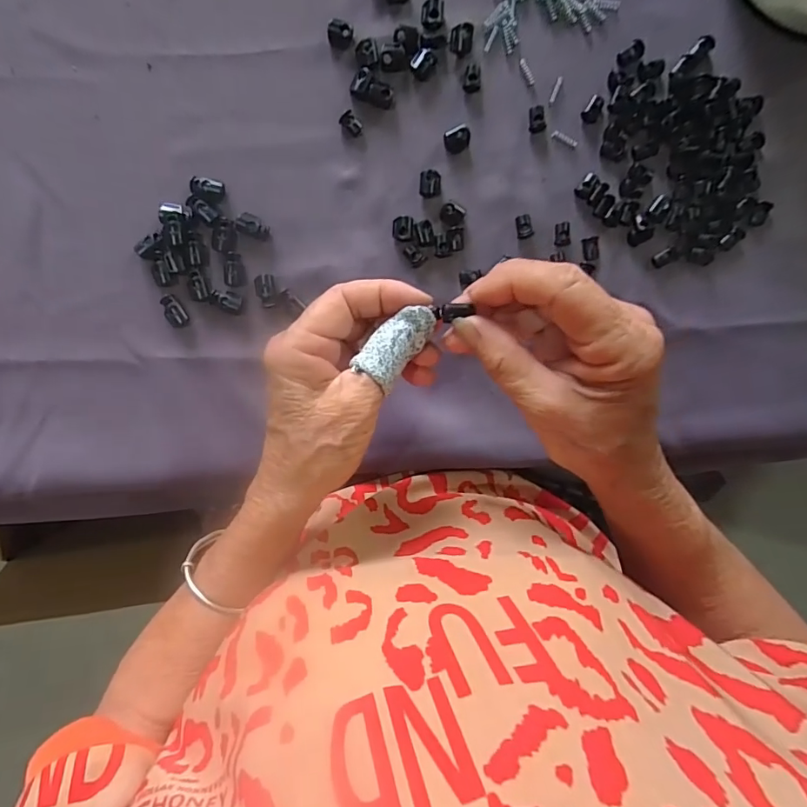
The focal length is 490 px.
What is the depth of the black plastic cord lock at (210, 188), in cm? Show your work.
Opposite edges: (189, 184), (226, 194)
True size ≈ 2.4 cm
Size in pixels = √((226 - 189)² + (194 - 184)²) = 38 px
Distance from the camera = focal length × true size / size in pixels = 490 × 2.4 / 38 = 30.9 cm
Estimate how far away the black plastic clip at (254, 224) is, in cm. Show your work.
Opposite edges: (234, 219), (270, 233)
True size ≈ 2.4 cm
Size in pixels = √((270 - 234)² + (233 - 219)²) = 39 px
Distance from the camera = focal length × true size / size in pixels = 490 × 2.4 / 39 = 30.2 cm
